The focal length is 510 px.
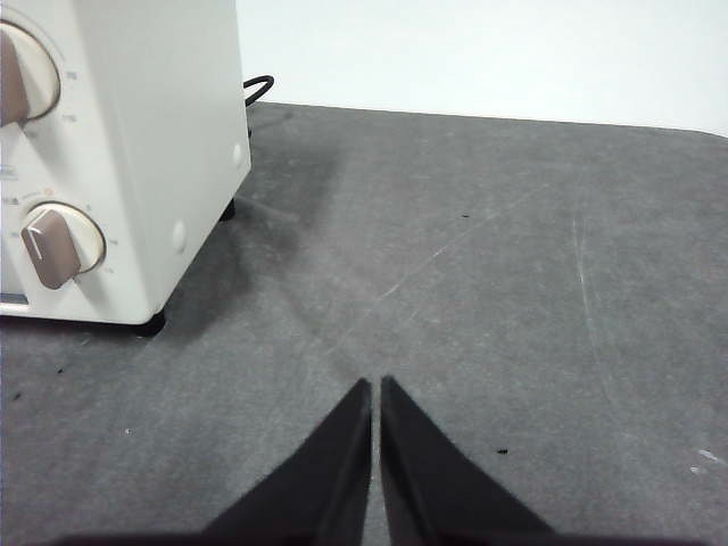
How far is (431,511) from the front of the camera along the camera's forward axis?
0.07m

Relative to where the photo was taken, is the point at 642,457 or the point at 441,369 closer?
the point at 642,457

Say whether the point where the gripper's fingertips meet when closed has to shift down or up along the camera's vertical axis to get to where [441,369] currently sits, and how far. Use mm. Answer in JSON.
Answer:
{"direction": "down", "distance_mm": 25}

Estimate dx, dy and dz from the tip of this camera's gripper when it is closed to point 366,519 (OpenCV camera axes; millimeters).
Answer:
(-4, 72, 88)

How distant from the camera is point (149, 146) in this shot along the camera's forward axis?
0.24m

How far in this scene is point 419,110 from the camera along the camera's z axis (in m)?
0.67

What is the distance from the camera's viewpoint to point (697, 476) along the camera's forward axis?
0.24 metres

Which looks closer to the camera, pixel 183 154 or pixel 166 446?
pixel 166 446

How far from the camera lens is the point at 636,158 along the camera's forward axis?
57.1 cm

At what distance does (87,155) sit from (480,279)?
0.823 feet

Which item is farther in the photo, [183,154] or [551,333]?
[551,333]

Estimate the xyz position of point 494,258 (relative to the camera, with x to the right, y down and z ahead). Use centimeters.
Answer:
(9.1, -1.0, 38.5)

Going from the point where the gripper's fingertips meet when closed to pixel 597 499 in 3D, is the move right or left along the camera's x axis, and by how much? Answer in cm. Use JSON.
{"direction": "right", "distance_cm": 9.7}

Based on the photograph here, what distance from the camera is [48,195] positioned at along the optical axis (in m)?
0.23

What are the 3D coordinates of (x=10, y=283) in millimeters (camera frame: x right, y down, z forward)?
(-183, 6, 260)

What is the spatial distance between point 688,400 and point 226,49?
0.35 metres

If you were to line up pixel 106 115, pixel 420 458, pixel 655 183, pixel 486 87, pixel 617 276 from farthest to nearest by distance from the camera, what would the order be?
pixel 486 87 → pixel 655 183 → pixel 617 276 → pixel 106 115 → pixel 420 458

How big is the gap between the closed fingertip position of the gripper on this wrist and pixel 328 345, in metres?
0.18

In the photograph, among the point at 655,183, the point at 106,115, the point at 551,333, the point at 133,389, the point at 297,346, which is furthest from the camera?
the point at 655,183

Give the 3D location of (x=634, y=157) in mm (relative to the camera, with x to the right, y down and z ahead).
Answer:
(291, -127, 575)

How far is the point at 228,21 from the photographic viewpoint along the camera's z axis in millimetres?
339

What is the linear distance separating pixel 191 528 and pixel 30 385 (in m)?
0.12

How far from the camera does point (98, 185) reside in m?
0.22

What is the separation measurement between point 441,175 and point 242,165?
0.20 m

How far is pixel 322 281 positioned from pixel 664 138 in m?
0.52

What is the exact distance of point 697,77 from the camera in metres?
0.62

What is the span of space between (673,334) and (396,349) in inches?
6.90
